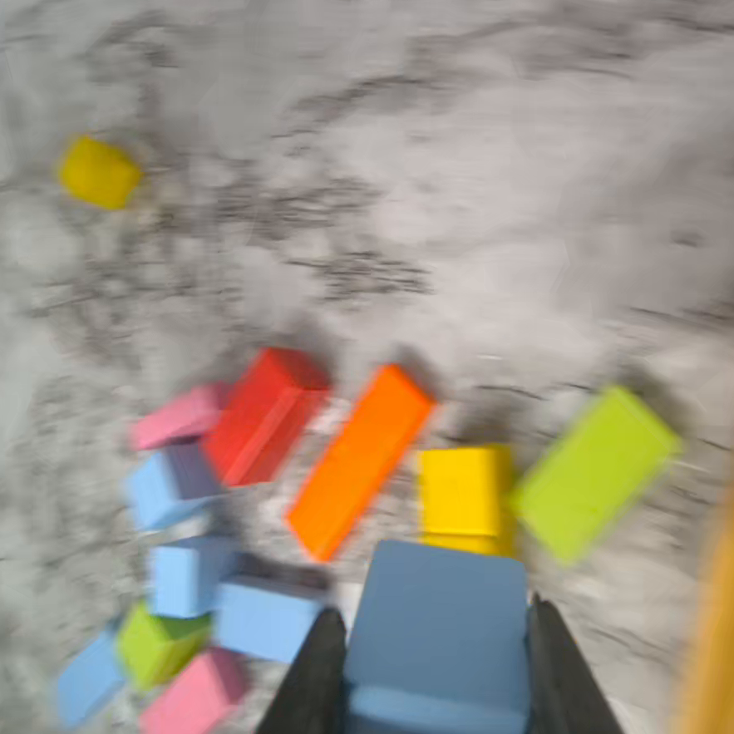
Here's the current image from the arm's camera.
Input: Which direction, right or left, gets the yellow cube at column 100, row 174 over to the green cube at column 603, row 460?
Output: right
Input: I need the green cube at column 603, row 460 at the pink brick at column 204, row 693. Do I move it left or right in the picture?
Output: left
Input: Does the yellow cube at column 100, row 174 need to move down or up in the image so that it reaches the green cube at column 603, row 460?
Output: down
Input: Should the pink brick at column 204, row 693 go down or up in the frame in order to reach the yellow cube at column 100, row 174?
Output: up
